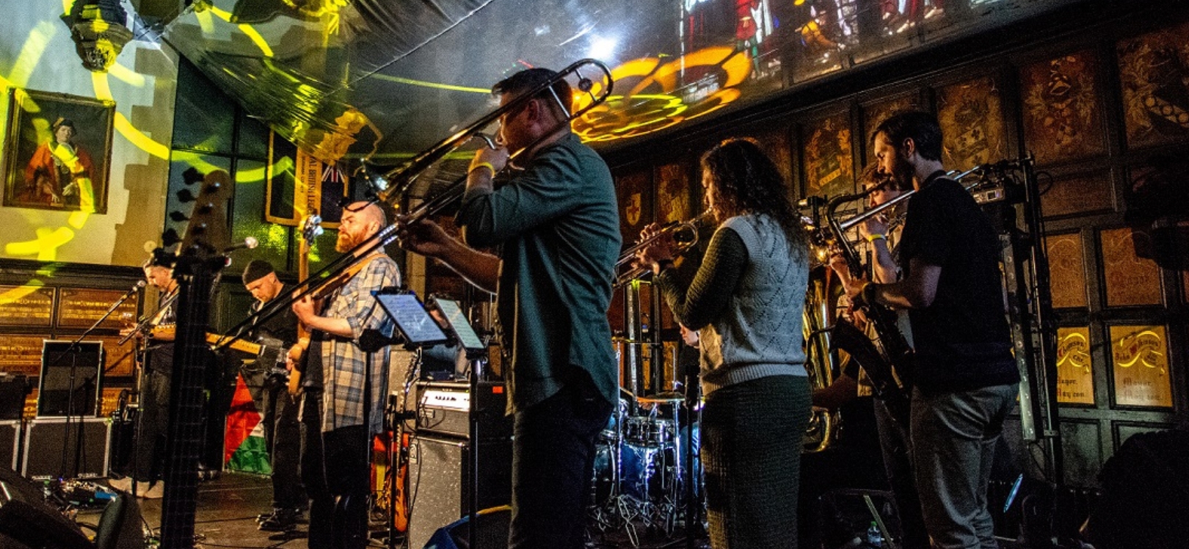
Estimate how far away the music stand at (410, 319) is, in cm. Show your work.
Opposite edges: (387, 290), (431, 346)
True size ≈ 29.3 cm
Size in the image = √((431 - 387)² + (346 - 290)²) = 71 px
Focal length ≈ 710 px
Distance = focal length × true size / size in the image = 710 × 29.3 / 71 = 293.0 cm
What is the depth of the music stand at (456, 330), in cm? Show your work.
Opposite edges: (439, 297), (480, 356)
True size ≈ 31.6 cm
Size in the image = √((480 - 439)² + (356 - 297)²) = 72 px
Distance = focal length × true size / size in the image = 710 × 31.6 / 72 = 311.6 cm
